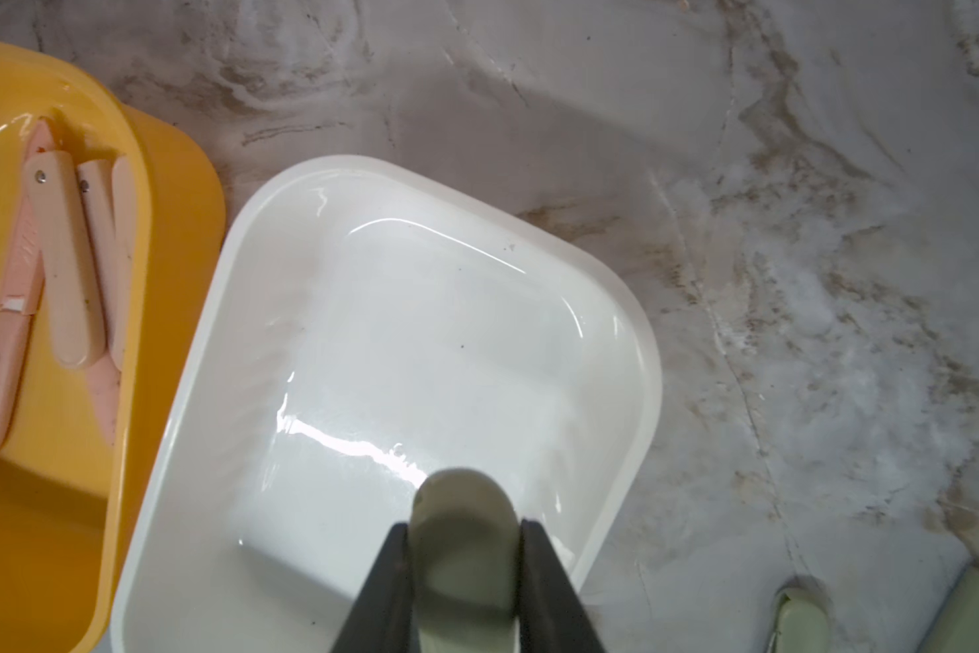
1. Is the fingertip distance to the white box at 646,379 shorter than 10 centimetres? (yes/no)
yes
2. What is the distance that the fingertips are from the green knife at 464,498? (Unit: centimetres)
about 1.9 centimetres
